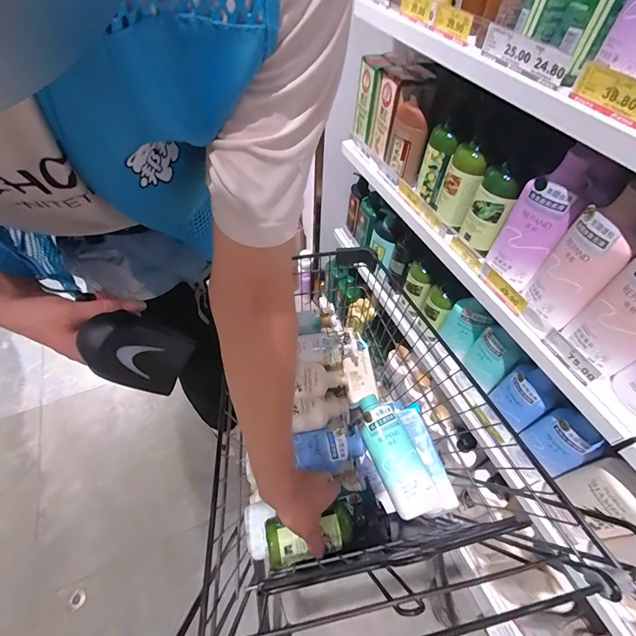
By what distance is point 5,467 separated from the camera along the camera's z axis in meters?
1.107

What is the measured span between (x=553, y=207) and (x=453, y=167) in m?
0.213

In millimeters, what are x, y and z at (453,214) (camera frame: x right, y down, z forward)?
(267, -204, 685)

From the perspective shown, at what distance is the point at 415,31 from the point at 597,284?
0.516 m

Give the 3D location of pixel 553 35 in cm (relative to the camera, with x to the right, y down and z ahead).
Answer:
(29.8, -35.7, 43.9)

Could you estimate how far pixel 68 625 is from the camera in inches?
34.62

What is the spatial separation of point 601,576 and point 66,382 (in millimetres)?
1530

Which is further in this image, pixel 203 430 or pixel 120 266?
pixel 203 430

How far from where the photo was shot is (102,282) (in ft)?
1.774

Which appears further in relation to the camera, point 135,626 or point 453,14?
point 135,626

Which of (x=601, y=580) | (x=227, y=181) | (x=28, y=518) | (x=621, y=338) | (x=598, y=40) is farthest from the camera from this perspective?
(x=28, y=518)

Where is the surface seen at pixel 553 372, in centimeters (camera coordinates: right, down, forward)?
(37.4, 8.7, 55.2)

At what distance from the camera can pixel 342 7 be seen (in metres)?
0.206

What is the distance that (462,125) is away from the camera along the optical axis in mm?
708

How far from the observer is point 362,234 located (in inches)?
41.17

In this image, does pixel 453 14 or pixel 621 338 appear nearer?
pixel 621 338

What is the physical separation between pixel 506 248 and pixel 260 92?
0.510 m

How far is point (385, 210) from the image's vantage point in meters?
0.932

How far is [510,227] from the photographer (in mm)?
565

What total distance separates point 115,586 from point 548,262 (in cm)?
129.0

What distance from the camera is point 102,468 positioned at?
1125 millimetres

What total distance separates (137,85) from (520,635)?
117.4 cm

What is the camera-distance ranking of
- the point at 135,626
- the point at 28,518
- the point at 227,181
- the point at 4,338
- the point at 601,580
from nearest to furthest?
the point at 227,181
the point at 601,580
the point at 135,626
the point at 28,518
the point at 4,338
